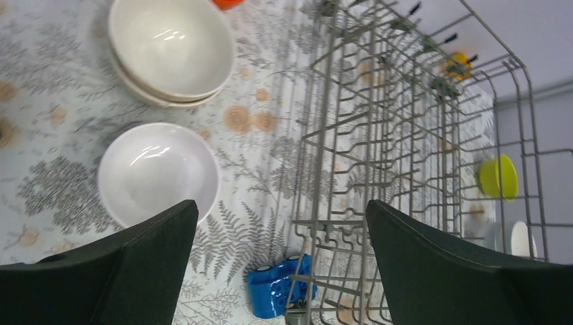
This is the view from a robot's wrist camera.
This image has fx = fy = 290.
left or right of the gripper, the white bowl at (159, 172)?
For alignment with the white bowl at (159, 172), the direction of travel is left.
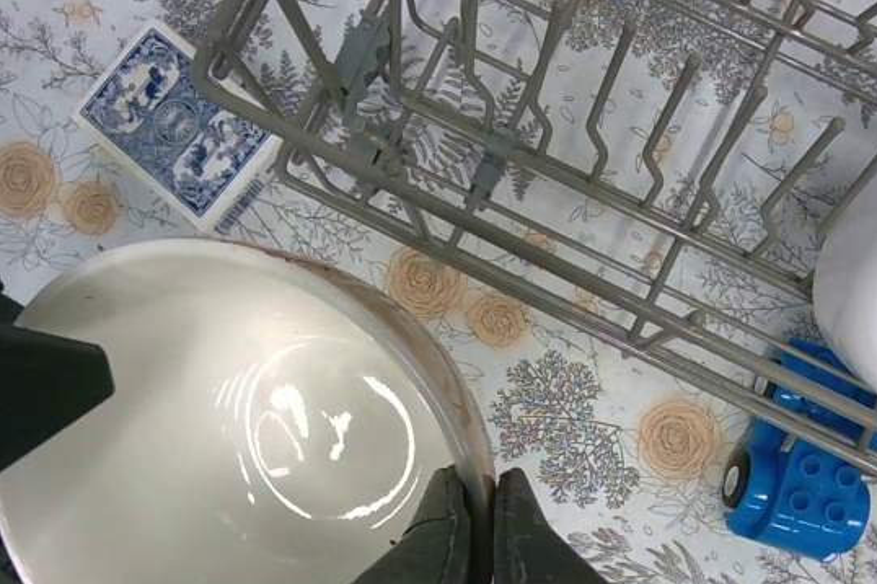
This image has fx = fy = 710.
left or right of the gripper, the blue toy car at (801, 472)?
For alignment with the blue toy car at (801, 472), the direction of travel is right.
